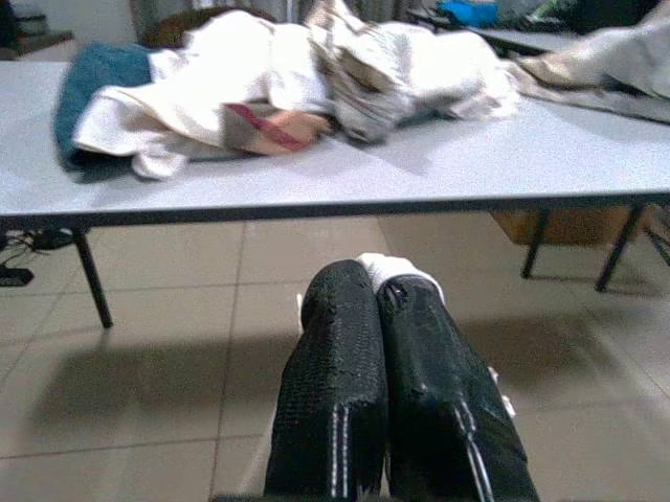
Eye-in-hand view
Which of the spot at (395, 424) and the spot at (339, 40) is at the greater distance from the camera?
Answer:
the spot at (339, 40)
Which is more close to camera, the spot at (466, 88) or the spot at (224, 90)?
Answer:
the spot at (224, 90)
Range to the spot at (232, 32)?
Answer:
0.510 m
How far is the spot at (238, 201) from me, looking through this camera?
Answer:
0.367 m
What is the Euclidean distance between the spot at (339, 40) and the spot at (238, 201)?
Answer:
0.203 m
